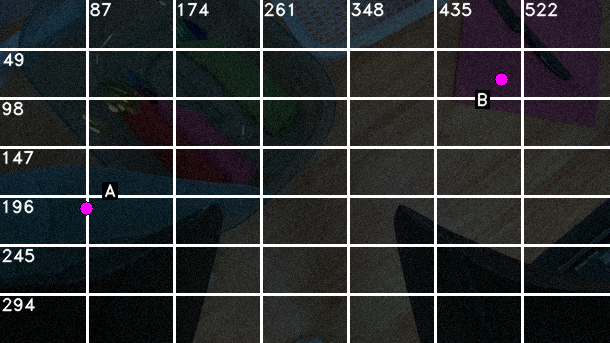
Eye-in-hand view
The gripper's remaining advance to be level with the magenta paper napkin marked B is 306 millimeters.
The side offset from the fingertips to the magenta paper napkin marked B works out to 272 millimeters to the right.
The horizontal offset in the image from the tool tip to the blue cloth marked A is 87 millimeters to the left.
